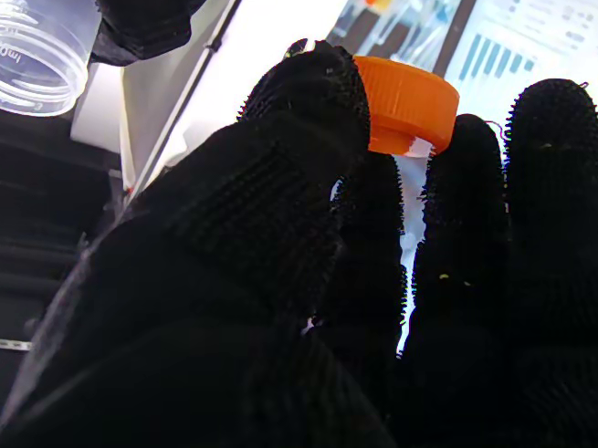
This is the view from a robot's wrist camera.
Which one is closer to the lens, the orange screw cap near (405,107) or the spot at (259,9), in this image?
The closer one is the orange screw cap near (405,107).
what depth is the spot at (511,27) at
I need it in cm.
Estimated at 75.4 cm.
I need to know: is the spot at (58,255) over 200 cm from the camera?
Yes.
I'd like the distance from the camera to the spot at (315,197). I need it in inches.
About 3.2 in from the camera.
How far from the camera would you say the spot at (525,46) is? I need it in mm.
Roughly 729 mm.
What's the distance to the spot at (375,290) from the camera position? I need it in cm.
It's roughly 13.9 cm from the lens.
